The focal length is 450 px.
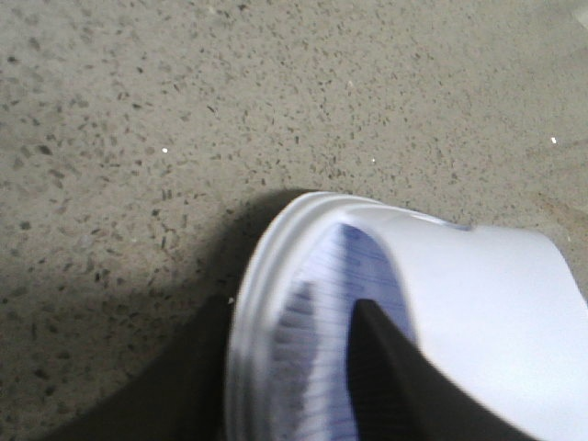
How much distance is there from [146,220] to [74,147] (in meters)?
0.03

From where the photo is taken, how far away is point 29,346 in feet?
0.34

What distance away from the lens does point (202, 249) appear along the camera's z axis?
0.444 feet

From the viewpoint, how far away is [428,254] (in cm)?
13.8

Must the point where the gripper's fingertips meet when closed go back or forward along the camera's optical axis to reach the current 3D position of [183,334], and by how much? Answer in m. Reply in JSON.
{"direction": "back", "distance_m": 0.026}

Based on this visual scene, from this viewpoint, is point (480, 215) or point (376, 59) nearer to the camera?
point (376, 59)

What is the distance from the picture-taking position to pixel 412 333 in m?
0.12

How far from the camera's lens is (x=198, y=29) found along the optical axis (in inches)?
5.95

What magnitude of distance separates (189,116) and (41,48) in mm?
42

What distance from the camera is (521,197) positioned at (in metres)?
0.29

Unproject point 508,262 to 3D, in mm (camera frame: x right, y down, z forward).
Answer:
(71, 20, 152)

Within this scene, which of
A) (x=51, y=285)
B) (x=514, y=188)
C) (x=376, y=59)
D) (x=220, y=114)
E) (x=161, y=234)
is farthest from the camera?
(x=514, y=188)

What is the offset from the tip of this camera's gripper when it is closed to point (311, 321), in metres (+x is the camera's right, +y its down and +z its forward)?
(0.005, -0.001, 0.004)

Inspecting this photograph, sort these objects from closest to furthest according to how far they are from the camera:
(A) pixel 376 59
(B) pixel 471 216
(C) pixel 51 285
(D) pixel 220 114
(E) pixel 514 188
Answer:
1. (C) pixel 51 285
2. (D) pixel 220 114
3. (A) pixel 376 59
4. (B) pixel 471 216
5. (E) pixel 514 188

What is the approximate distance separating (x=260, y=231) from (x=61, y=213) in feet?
0.20

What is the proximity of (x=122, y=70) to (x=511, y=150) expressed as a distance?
24.7 cm

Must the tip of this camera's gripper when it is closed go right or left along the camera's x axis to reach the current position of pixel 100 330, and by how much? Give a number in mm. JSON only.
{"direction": "left", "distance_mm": 48}

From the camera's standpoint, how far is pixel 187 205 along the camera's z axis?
0.444ft

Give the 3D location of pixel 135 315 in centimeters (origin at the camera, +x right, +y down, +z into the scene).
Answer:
(-4.2, 3.0, 11.9)

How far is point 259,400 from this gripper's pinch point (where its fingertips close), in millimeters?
20

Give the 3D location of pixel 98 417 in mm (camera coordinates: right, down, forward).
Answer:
(-27, 30, 64)

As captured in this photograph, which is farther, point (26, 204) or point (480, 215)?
point (480, 215)

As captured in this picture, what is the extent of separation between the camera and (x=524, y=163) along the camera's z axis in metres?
0.30

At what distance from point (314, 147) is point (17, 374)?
0.386 ft

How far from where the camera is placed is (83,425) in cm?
6.2

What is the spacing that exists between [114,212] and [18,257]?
24 mm
